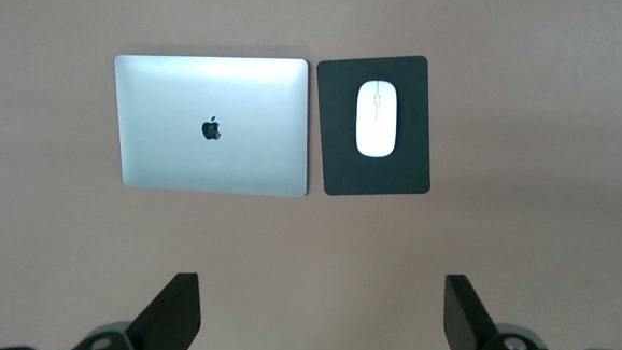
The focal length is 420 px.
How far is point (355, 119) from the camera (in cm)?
63.1
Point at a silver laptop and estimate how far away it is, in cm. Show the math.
Position in the image: (209, 123)
Opposite edges: (119, 123), (307, 127)
Apparent size = sqrt((307 - 119)^2 + (127 - 123)^2) = 188 px
Actual size: about 30.4 cm
Depth = focal length * actual size / apparent size = 420 * 30.4 / 188 = 67.9 cm
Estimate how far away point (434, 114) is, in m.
0.622
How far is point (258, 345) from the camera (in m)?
0.710
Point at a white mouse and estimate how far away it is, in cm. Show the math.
Position in the image: (377, 103)
Opposite edges: (376, 81), (376, 156)
Apparent size = 156 - 81 = 75 px
Actual size: about 11.1 cm
Depth = focal length * actual size / apparent size = 420 * 11.1 / 75 = 62.2 cm
